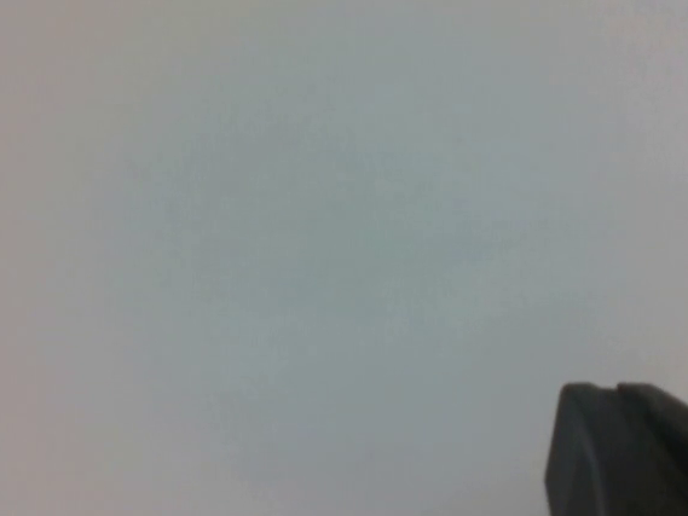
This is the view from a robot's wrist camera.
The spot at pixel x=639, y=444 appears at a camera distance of 90 mm.
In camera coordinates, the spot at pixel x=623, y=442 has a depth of 90 mm.
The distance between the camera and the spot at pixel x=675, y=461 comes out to 89 mm.
